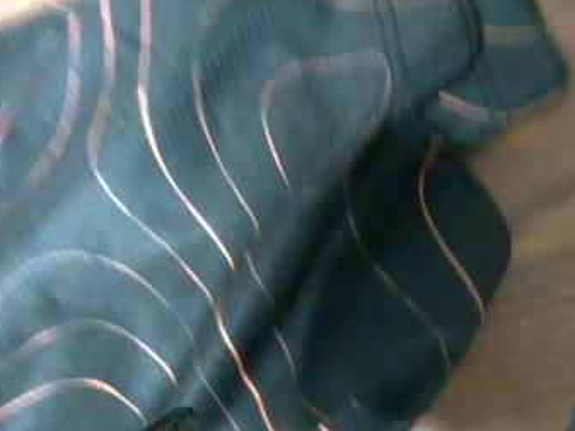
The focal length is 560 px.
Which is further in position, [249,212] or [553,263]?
[249,212]

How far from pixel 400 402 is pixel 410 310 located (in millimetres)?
24

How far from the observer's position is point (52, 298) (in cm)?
16.9

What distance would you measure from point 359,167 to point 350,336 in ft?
0.149

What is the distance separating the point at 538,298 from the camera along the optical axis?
5.22 inches

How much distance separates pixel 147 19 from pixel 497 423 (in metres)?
0.148

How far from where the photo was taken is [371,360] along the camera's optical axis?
0.141 metres

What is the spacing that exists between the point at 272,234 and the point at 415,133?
0.047 m

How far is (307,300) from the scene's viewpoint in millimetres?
149

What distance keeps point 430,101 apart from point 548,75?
33 mm

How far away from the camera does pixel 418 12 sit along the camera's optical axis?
0.496 ft

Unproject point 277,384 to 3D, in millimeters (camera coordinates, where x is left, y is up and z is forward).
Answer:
(2, -45, 148)

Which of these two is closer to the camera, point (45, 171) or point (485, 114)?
point (485, 114)

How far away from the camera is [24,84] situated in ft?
0.601

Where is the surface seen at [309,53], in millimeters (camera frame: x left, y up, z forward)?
(-7, 45, 158)

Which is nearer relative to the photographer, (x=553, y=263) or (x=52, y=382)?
(x=553, y=263)

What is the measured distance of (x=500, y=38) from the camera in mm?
147

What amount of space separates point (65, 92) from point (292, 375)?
0.107 m

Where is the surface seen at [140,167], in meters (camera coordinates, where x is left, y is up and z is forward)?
(0.040, 0.013, 0.165)

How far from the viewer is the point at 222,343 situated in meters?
0.153

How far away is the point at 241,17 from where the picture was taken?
0.163m
